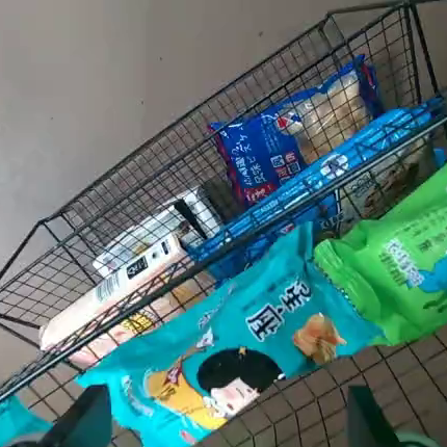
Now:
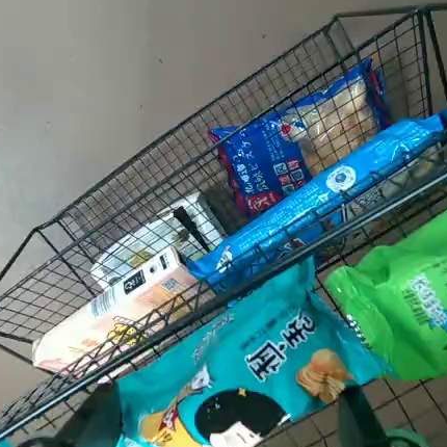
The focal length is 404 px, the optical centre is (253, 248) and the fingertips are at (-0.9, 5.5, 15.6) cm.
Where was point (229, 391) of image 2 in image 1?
[230, 350]
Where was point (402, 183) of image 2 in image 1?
[391, 169]
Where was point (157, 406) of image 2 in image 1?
[161, 367]
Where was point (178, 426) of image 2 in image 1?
[181, 381]
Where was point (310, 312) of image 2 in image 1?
[306, 280]
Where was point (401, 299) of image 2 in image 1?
[379, 263]
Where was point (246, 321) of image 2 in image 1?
[247, 287]
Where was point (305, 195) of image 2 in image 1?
[300, 183]
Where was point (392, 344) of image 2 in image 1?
[379, 309]
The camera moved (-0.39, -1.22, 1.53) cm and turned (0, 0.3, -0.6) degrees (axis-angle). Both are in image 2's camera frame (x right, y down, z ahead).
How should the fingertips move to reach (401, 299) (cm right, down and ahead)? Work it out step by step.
Match in image 1: (379, 263)
Lens distortion: small
With the camera's turn undone = (379, 263) rotated by (0, -0.3, 0.6) degrees = (377, 264)
Parallax in y = 264 - 299 = -35 px
Pixels from centre = 264 - 248 = 16 px
Depth = (focal length * move down - pixels from centre * move ahead) / parallax = (404 * (-1.22) - 16 * 1.53) / (-35) = (-492.88 - 24.48) / (-35) = -517.36 / (-35) = 14.8 cm
Right of the camera = (x - centre x) * depth / focal length = (401 - 253) * 14.8 / 404 = 5.4 cm
Down from the camera = (y - centre y) * depth / focal length = (299 - 248) * 14.8 / 404 = 1.9 cm
From the fingertips = (right, down, depth) - fingertips = (5.4, 1.9, 14.8) - (-0.9, 5.5, 15.6) = (6.3, -3.6, -0.8) cm
Between the fingers? no
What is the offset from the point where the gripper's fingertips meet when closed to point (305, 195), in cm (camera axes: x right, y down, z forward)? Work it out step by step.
Match in image 1: (300, 183)
Lens distortion: small, but the point shifts too little to triangulate reliably
Estimated depth: about 30.9 cm
Right of the camera = (x - centre x) * depth / focal length = (305 - 253) * 30.9 / 404 = 4.0 cm
Down from the camera = (y - centre y) * depth / focal length = (195 - 248) * 30.9 / 404 = -4.1 cm
From the fingertips = (right, down, depth) - fingertips = (4.0, -4.1, 30.9) - (-0.9, 5.5, 15.6) = (4.9, -9.6, 15.3) cm
Between the fingers? no
